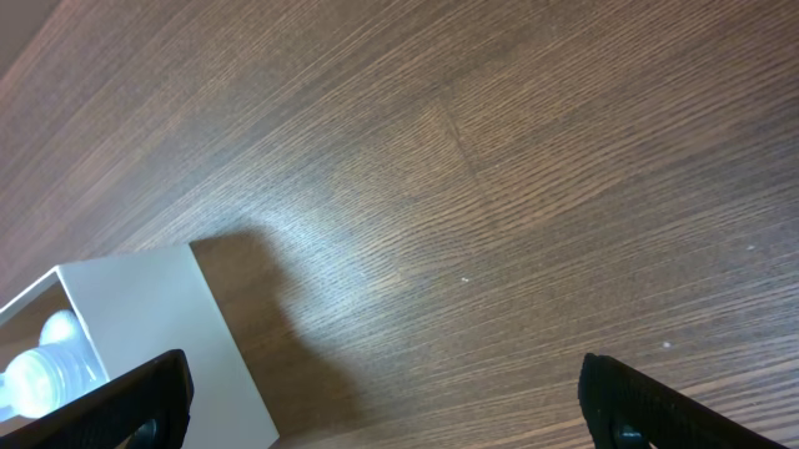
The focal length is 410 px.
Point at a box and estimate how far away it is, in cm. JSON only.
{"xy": [137, 311], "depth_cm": 28.6}
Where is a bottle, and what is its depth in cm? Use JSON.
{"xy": [36, 367], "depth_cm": 24.0}
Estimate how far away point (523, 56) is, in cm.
24.4
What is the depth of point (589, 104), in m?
0.234
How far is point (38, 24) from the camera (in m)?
0.396
